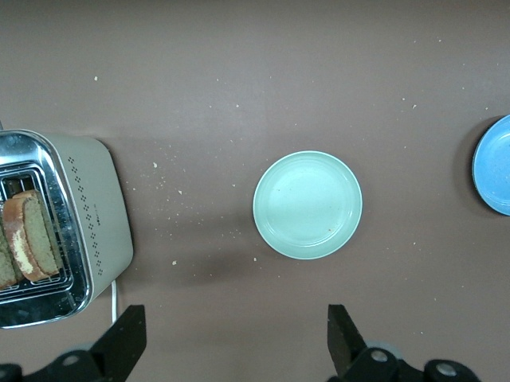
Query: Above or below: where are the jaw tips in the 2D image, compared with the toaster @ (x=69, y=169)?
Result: Below
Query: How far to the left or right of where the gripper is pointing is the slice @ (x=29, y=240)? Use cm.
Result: Left by 24.0 centimetres
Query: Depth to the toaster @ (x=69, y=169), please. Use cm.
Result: 39.4 centimetres
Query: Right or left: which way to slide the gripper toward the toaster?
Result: Left
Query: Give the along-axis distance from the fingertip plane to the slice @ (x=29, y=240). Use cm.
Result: 17.0 centimetres
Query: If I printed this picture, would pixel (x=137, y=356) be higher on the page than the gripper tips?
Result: No
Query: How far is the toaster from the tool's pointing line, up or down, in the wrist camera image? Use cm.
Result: Up by 7.4 centimetres
